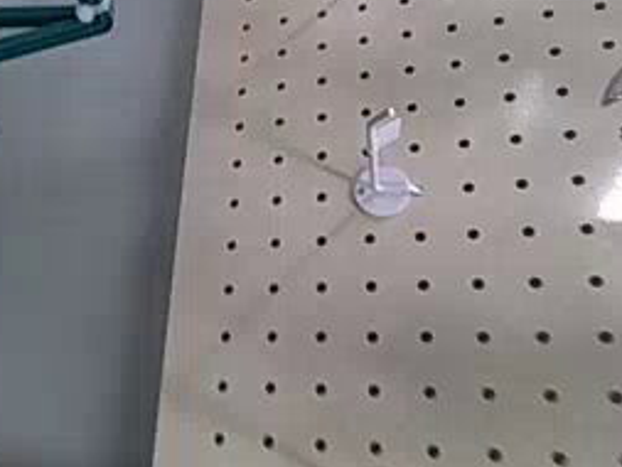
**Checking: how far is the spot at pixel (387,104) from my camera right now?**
I'd estimate 35.0 cm.

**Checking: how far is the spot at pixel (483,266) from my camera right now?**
I'd estimate 30.6 cm.

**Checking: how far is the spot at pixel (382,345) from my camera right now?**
I'd estimate 30.2 cm.

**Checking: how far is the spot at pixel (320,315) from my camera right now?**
I'd estimate 31.3 cm.

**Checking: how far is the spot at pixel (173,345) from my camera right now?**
I'd estimate 32.2 cm.

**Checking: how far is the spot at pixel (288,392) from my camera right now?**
I'd estimate 30.2 cm.

